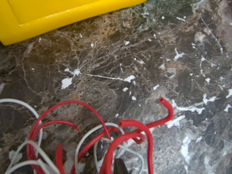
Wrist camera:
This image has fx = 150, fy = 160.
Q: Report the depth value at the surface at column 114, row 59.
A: Roughly 14.1 centimetres.
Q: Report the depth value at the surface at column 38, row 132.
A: Roughly 11.4 centimetres.
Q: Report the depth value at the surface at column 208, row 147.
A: Roughly 14.3 centimetres.
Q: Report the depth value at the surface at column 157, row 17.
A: Roughly 16.3 centimetres.
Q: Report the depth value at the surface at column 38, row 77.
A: Roughly 12.2 centimetres.
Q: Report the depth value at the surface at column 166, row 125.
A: Roughly 13.9 centimetres.
